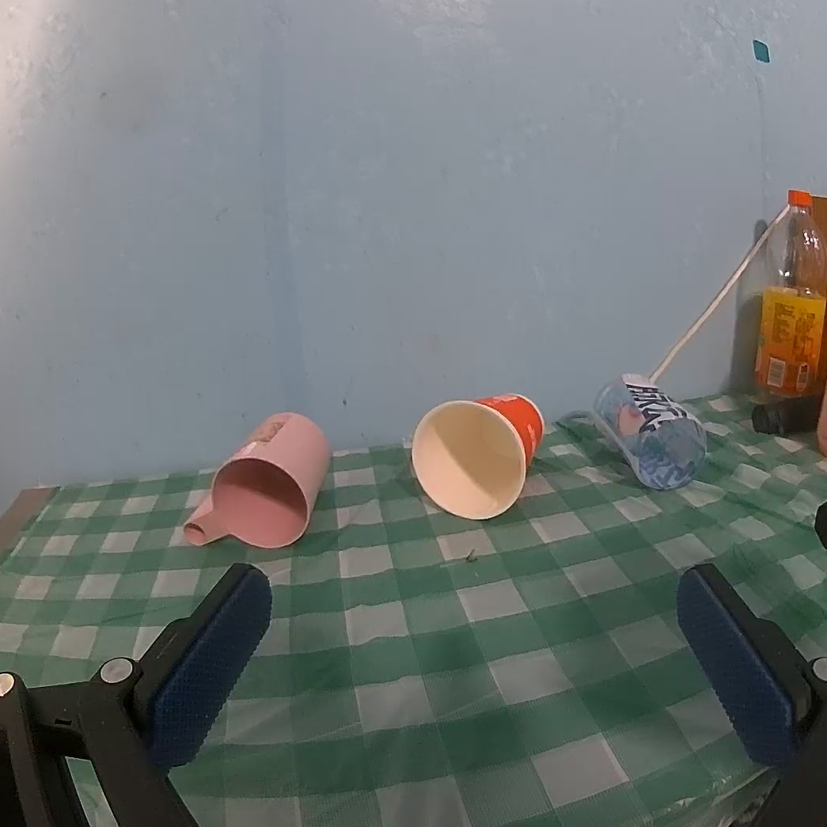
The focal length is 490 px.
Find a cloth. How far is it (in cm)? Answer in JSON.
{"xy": [476, 720], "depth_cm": 19.9}
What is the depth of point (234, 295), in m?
0.393
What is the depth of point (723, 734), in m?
0.173
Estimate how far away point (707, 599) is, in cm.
9.2
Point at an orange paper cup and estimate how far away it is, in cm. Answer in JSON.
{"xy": [472, 449], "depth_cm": 37.6}
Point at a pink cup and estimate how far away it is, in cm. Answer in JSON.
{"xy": [261, 495], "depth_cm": 34.4}
